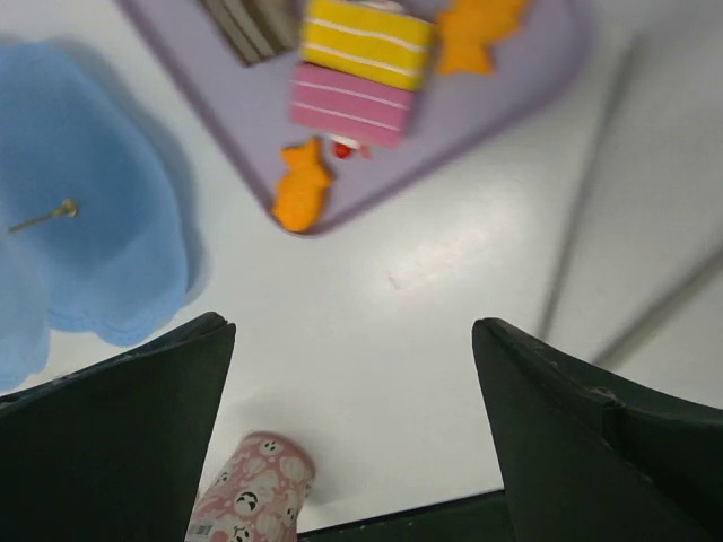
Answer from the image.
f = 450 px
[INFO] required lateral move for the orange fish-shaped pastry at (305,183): left
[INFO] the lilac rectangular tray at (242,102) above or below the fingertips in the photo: above
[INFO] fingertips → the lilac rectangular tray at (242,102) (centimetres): 20.5
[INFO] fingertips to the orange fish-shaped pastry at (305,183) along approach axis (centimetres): 14.5
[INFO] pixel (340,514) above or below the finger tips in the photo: below
